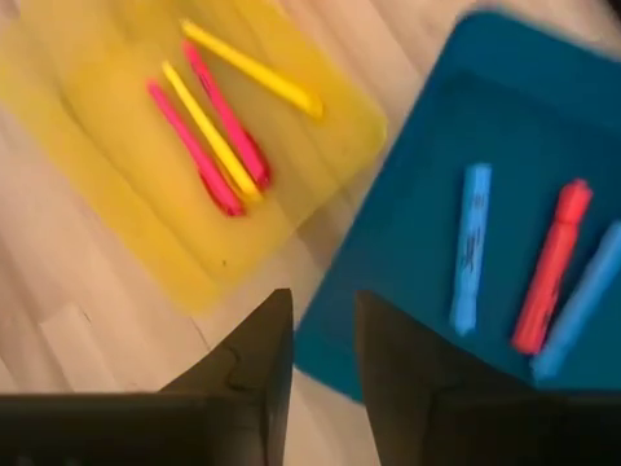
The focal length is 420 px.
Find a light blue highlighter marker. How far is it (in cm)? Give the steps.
Location: (478, 172)
Endpoints: (462, 334), (479, 163)
Apparent size = sqrt((479 - 462)^2 + (334 - 163)^2) = 172 px
True size ≈ 12.4 cm
Depth = focal length * true size / apparent size = 420 * 12.4 / 172 = 30.3 cm
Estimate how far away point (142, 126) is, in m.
0.358
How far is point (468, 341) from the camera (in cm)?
31.6
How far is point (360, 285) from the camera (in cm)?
33.0
